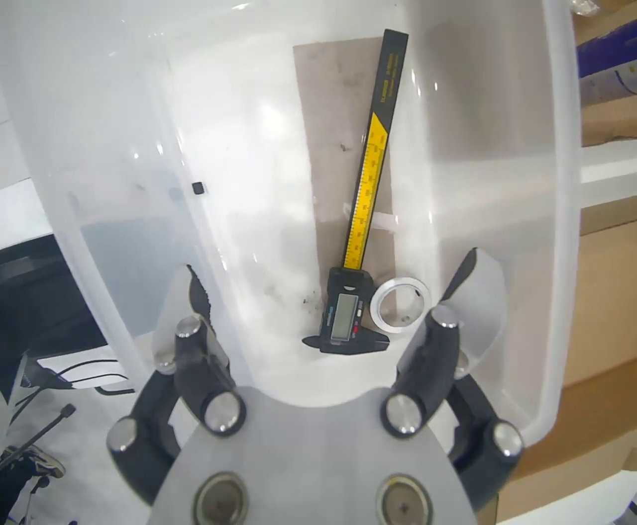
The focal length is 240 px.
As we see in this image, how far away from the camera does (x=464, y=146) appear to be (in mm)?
140

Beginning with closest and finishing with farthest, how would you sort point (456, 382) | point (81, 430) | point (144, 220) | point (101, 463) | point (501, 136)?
point (456, 382) → point (501, 136) → point (144, 220) → point (81, 430) → point (101, 463)

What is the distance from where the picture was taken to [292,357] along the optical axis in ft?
0.69

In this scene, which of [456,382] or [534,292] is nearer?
[456,382]

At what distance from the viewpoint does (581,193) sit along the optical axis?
8.4 centimetres

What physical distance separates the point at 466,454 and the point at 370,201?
0.14 meters

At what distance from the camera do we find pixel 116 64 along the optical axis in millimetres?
144

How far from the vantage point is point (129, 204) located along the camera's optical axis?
169mm

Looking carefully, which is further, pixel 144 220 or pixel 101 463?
pixel 101 463

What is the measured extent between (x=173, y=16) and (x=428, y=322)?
22.7 cm

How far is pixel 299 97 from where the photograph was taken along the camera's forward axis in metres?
0.16

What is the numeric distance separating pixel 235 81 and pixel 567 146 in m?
0.18

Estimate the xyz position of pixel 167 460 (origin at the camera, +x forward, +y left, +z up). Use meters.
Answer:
(0.062, 0.043, -0.059)

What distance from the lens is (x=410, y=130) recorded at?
16.6 cm

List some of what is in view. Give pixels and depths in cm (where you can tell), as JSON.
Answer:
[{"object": "black digital caliper", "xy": [368, 163], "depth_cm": 16.4}, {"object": "clear plastic bin", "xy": [563, 199]}, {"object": "silver metal ring", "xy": [402, 282]}]

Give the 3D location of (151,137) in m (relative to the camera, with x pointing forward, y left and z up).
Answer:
(0.158, 0.116, 0.080)

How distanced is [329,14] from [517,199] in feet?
0.52

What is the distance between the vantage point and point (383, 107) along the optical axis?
0.510ft
